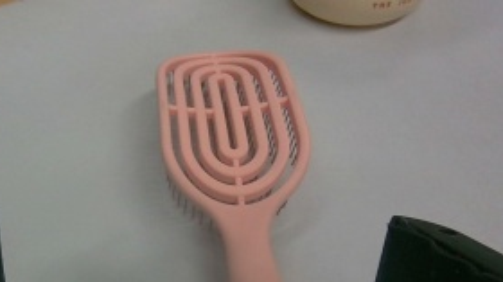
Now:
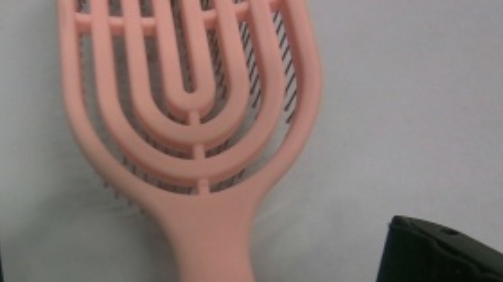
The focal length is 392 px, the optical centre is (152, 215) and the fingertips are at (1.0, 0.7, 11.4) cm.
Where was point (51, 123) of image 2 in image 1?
[141, 168]
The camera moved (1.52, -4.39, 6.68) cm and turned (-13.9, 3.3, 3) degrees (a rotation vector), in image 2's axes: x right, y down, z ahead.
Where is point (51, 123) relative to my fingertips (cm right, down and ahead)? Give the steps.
In image 1: (141, 168)
Lens distortion: small
Without the rotation = (141, 168) rotated by (13.9, -3.3, -3) degrees = (112, 68)
Disparity in x = 112 - 51 = 61 px
Pixels from centre = 112 - 152 = -40 px
Depth = (focal length * move right - pixels from centre * move ahead) / disparity = (392 * 1.52 - (-40) * 6.68) / 61 = (595.84 - (-267.2)) / 61 = 863.04 / 61 = 14.1 cm
Right of the camera = (x - centre x) * depth / focal length = (51 - 152) * 14.1 / 392 = -3.6 cm
Down from the camera = (y - centre y) * depth / focal length = (123 - 215) * 14.1 / 392 = -3.3 cm
From the fingertips = (right, down, depth) - fingertips = (-3.6, -3.3, 14.1) - (1.0, 0.7, 11.4) = (-4.6, -4.0, 2.7) cm
Between the fingers? no
